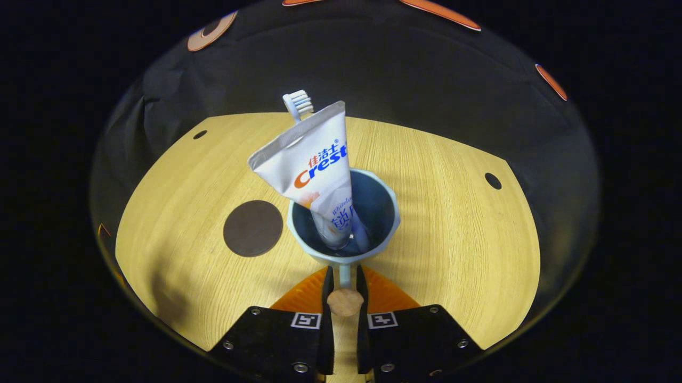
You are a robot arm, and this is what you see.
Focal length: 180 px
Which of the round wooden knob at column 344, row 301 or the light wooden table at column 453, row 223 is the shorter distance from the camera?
the round wooden knob
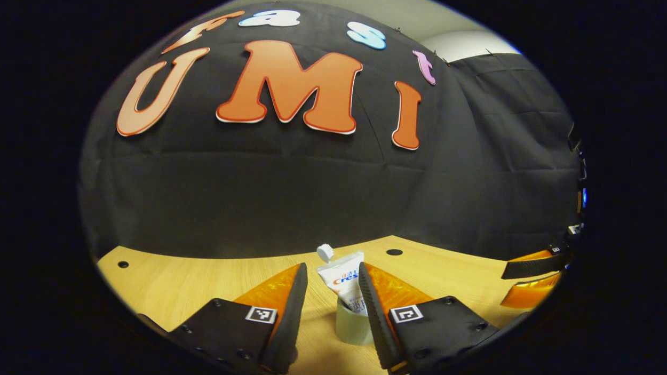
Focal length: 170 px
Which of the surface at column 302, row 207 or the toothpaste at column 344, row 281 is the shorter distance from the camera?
the toothpaste at column 344, row 281
